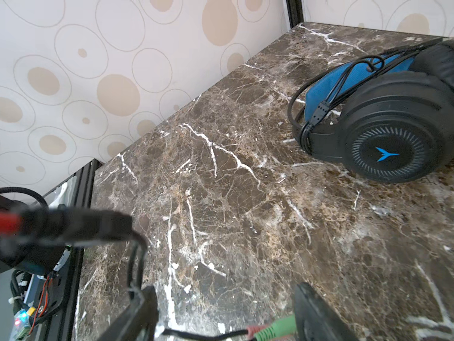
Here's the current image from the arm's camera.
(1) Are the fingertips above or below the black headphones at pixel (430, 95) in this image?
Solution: In the image, the fingertips are below the black headphones at pixel (430, 95).
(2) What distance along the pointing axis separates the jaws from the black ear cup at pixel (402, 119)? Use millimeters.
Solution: The black ear cup at pixel (402, 119) lies ahead of the gripper tips, along the gripper axis, by 108 mm.
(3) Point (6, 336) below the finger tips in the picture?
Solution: Yes.
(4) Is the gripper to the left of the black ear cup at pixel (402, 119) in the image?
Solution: Yes
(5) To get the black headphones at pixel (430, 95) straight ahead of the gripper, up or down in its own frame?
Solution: For pointing at the black headphones at pixel (430, 95), the required vertical shift in the gripper's frame is up.
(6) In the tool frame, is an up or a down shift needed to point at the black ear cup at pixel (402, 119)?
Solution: For pointing at the black ear cup at pixel (402, 119), the required vertical shift in the gripper frame is up.
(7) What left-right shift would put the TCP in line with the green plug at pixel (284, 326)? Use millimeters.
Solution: The left-right offset of the green plug at pixel (284, 326) with respect to the end effector is 57 mm to the right.
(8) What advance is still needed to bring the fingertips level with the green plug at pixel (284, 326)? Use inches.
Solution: Depth-wise, along the approach, the green plug at pixel (284, 326) lies in front of the fingers by 2.0 in.
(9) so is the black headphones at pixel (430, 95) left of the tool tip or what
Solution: No
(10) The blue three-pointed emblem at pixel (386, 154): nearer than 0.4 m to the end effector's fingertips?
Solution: Yes
